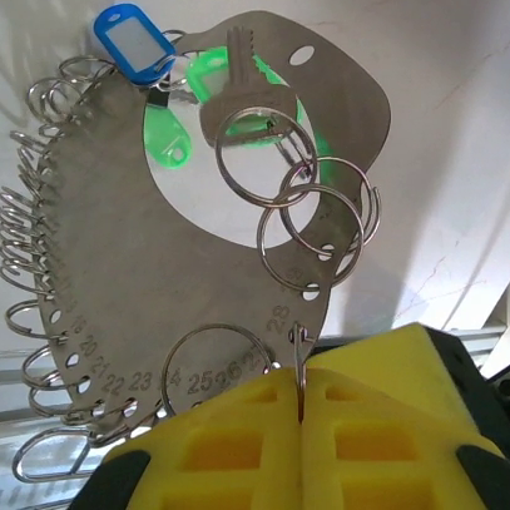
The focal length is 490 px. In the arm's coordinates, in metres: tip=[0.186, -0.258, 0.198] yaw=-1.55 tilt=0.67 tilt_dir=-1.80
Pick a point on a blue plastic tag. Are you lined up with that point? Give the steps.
Blue plastic tag: at (134, 40)
Going straight down, the gripper lands at: (48, 110)
Error right in the image ≈ 0.036 m
Error up in the image ≈ 0.028 m
Image right, in the arm's axes = (cos(yaw), sin(yaw)) = (cos(-1.55), sin(-1.55)) = (0.021, -1.000)
Image up, in the arm's axes = (-sin(yaw), cos(yaw)) = (1.000, 0.021)
Move = error right * image right + error up * image up = 0.036 * (0.021, -1.000) + 0.028 * (1.000, 0.021) = (0.029, -0.035) m
Target = tip + move = (0.186, -0.258) + (0.029, -0.035) = (0.215, -0.293) m
Length of the move = sqrt(0.029^2 + (-0.035)^2) = 0.045 m
Lined up (within 0.02 m)? 0.045 >= 0.02, so no
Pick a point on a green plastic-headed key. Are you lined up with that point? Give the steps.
Green plastic-headed key: at (168, 139)
Going straight down, the gripper lands at: (48, 110)
Error right in the image ≈ 0.050 m
Error up in the image ≈ -0.029 m
Image right, in the arm's axes = (cos(yaw), sin(yaw)) = (cos(-1.55), sin(-1.55)) = (0.021, -1.000)
Image up, in the arm's axes = (-sin(yaw), cos(yaw)) = (1.000, 0.021)
Move = error right * image right + error up * image up = 0.050 * (0.021, -1.000) + (-0.029) * (1.000, 0.021) = (-0.028, -0.051) m
Target = tip + move = (0.186, -0.258) + (-0.028, -0.051) = (0.158, -0.309) m
Length of the move = sqrt((-0.028)^2 + (-0.051)^2) = 0.058 m
Lined up (within 0.02 m)? 0.058 >= 0.02, so no
